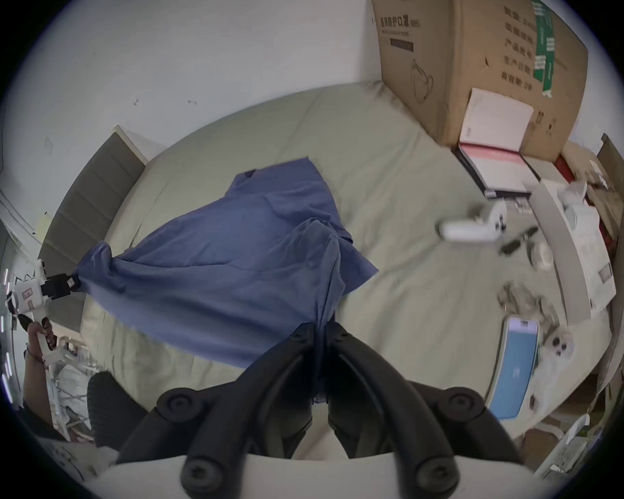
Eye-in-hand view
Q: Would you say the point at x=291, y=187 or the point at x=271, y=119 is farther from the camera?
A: The point at x=271, y=119.
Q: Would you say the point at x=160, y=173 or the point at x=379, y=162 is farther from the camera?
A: The point at x=160, y=173.
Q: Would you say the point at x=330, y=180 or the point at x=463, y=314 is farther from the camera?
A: The point at x=330, y=180.
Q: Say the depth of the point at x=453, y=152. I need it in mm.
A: 286 millimetres.
